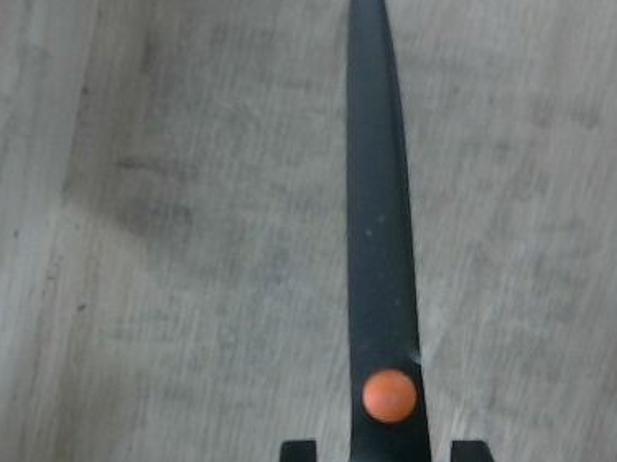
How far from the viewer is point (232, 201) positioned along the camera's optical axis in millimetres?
209

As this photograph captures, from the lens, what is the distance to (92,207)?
0.213 meters

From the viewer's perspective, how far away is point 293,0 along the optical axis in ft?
0.675

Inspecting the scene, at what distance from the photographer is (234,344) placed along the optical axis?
0.210 metres

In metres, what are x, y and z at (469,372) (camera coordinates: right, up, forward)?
(0.044, -0.038, 0.204)

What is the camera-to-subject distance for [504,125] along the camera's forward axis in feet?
0.661

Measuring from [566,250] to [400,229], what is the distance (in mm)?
67

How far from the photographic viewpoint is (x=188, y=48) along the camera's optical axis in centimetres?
20.9

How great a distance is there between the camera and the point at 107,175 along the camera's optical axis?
212 mm

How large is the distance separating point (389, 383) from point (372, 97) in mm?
69

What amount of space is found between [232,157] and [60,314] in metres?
0.065

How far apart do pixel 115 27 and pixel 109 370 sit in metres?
0.093

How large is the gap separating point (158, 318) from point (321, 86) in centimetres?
7.7

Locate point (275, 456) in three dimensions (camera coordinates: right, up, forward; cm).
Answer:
(-0.9, -6.3, 21.0)

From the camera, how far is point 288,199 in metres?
0.207

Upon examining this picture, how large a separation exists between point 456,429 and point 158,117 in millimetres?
117

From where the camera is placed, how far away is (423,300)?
205 mm

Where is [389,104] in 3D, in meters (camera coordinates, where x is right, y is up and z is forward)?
(0.018, 0.029, 0.178)
